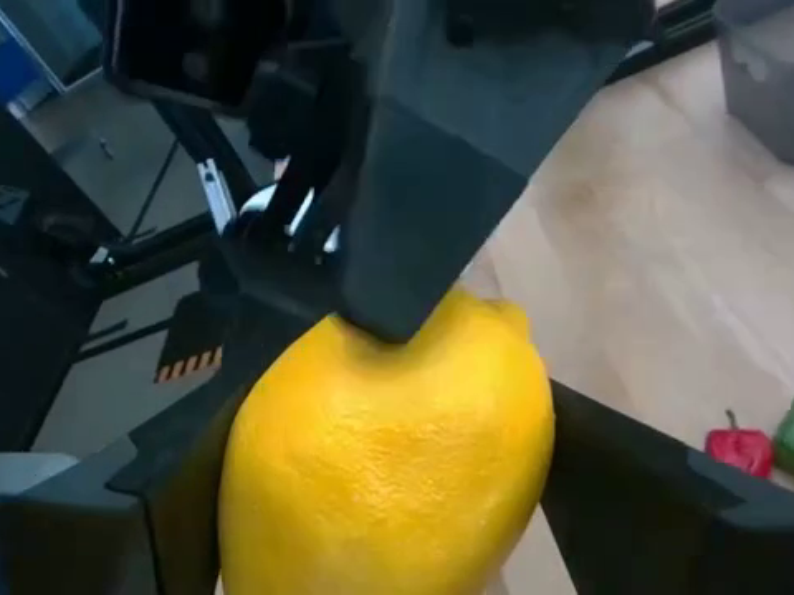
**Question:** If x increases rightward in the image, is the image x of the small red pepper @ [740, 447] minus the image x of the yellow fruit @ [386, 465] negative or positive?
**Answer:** positive

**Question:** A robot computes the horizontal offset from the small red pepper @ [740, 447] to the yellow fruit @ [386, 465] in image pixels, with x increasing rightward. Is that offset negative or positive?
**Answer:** negative

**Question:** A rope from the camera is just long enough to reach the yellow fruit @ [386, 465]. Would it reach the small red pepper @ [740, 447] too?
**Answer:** no

